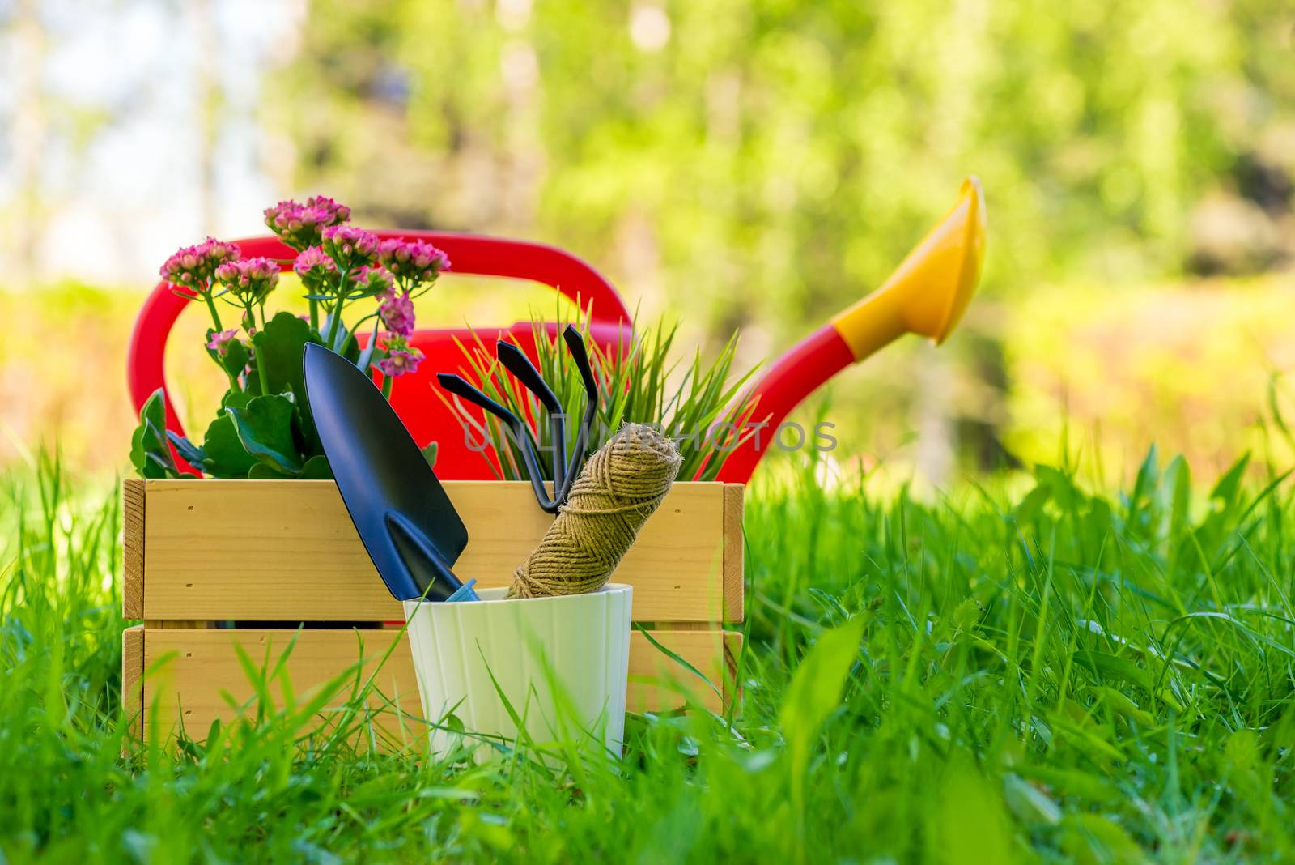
I'm about to grab the red watering can. How wide is it?
[a] 163 mm
[b] 95 mm
a
What's nearer the camera in this picture, the red watering can or the ball of twine?
[a] the red watering can
[b] the ball of twine
b
How long is the white plant pot @ (524, 666) please?
[a] 106 mm
[b] 208 mm
a
How long do you think the red watering can is?
[a] 323 mm
[b] 563 mm
b
real length of the wooden crate?
[a] 341 mm
[b] 651 mm
a
